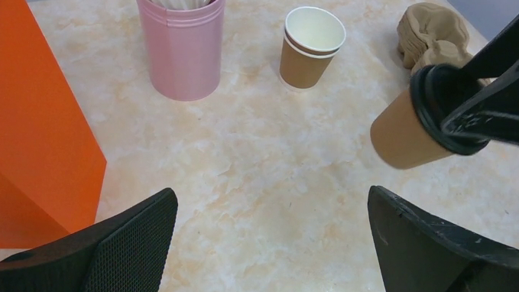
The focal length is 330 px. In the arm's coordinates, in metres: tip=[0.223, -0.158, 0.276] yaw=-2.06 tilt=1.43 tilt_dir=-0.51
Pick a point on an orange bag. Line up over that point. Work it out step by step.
Orange bag: at (24, 162)
Going straight down, the gripper lands at: (231, 291)
Offset right in the image ≈ -0.161 m
Offset up in the image ≈ 0.051 m
Image right, in the arm's axes = (cos(yaw), sin(yaw)) = (cos(-2.06), sin(-2.06)) = (-0.470, -0.883)
Image up, in the arm's axes = (-sin(yaw), cos(yaw)) = (0.883, -0.470)
Move = offset right · image right + offset up · image up = -0.161 · (-0.470, -0.883) + 0.051 · (0.883, -0.470) = (0.121, 0.118) m
Target = tip + move = (0.223, -0.158) + (0.121, 0.118) = (0.344, -0.040) m
Distance to move = √(0.121² + 0.118²) = 0.169 m
Lined up to begin with (within 0.02 m)? 0.169 ≥ 0.02, so no
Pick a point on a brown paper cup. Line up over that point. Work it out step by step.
Brown paper cup: at (407, 147)
Going straight down, the gripper lands at: (231, 291)
Offset right in the image ≈ 0.149 m
Offset up in the image ≈ 0.107 m
Image right, in the arm's axes = (cos(yaw), sin(yaw)) = (cos(-2.06), sin(-2.06)) = (-0.470, -0.883)
Image up, in the arm's axes = (-sin(yaw), cos(yaw)) = (0.883, -0.470)
Move = offset right · image right + offset up · image up = 0.149 · (-0.470, -0.883) + 0.107 · (0.883, -0.470) = (0.024, -0.182) m
Target = tip + move = (0.223, -0.158) + (0.024, -0.182) = (0.247, -0.340) m
Distance to move = √(0.024² + (-0.182)²) = 0.184 m
Lined up to begin with (within 0.02 m)? 0.184 ≥ 0.02, so no
